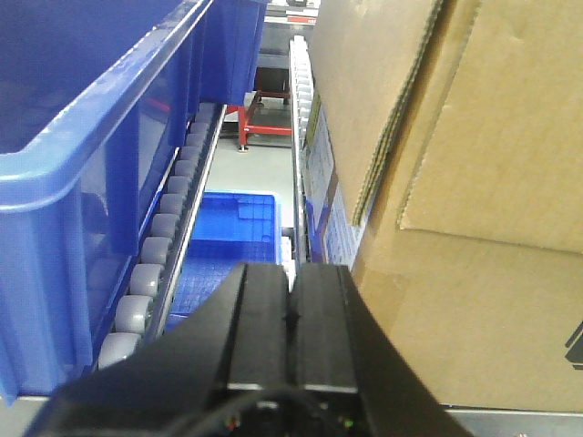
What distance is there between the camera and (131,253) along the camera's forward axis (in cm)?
35.2

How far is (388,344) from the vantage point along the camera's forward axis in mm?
80

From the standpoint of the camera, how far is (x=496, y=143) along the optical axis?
18.0 centimetres

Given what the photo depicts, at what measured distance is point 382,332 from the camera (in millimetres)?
84

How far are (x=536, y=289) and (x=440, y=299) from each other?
5.0 cm

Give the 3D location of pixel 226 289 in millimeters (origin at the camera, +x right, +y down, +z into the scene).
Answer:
(-12, 20, 95)

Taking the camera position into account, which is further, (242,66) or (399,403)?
(242,66)

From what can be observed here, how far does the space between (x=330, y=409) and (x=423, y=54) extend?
0.496ft

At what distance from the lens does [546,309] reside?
243mm

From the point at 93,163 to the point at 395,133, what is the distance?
5.96 inches

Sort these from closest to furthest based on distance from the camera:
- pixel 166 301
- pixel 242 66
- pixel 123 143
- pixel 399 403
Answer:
pixel 399 403
pixel 123 143
pixel 166 301
pixel 242 66

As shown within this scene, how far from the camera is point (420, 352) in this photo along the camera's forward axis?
258 millimetres

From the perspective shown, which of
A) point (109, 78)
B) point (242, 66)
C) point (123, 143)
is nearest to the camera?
point (109, 78)

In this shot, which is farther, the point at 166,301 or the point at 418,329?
the point at 166,301

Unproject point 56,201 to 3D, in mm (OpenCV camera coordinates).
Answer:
(-87, 2, 173)

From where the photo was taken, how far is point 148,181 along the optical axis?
1.187ft

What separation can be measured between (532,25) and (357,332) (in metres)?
0.136

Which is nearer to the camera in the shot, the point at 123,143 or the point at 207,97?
the point at 123,143

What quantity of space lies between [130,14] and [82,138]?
430mm

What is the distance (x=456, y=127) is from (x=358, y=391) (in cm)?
13.7

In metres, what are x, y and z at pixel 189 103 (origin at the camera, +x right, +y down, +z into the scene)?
(-0.116, -0.117, 0.561)

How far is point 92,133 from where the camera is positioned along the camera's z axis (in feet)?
0.597

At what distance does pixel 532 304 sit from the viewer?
240mm
